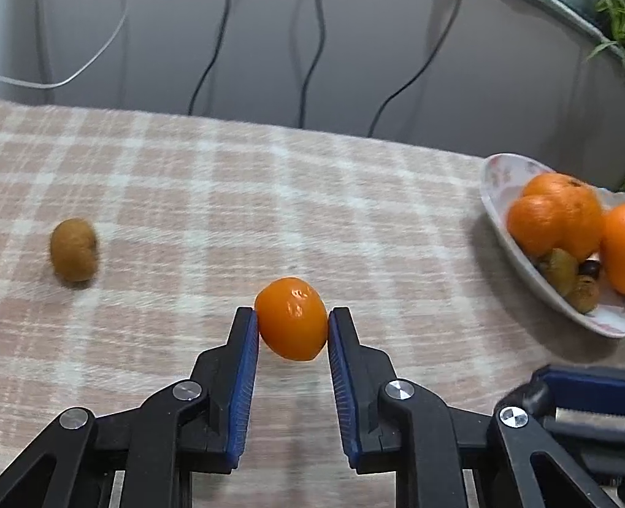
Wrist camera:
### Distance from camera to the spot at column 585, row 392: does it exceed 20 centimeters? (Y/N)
N

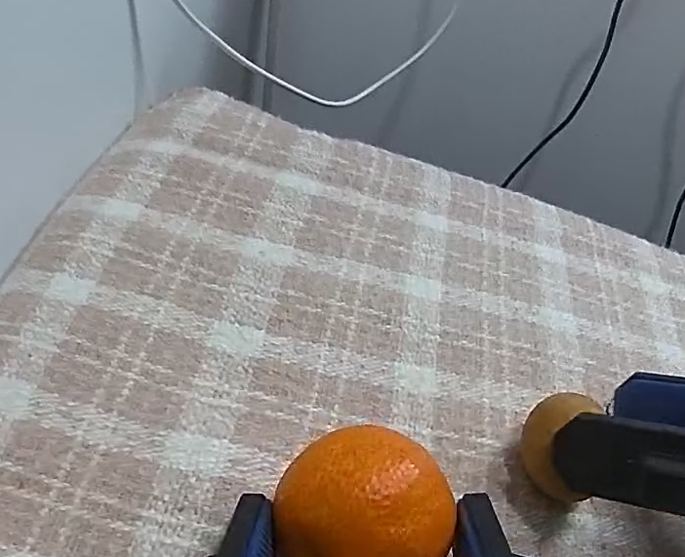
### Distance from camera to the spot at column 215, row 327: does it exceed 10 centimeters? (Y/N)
Y

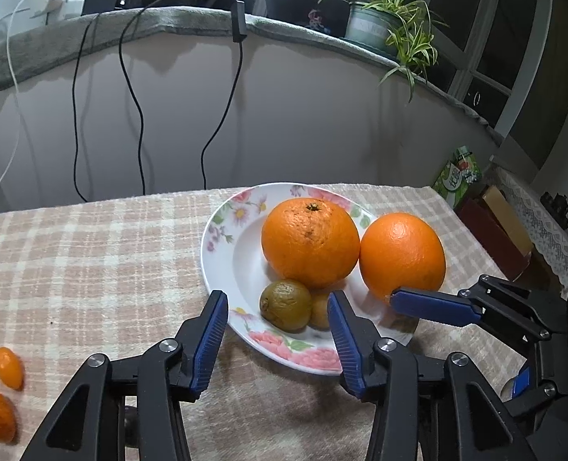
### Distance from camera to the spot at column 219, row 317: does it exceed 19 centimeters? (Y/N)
N

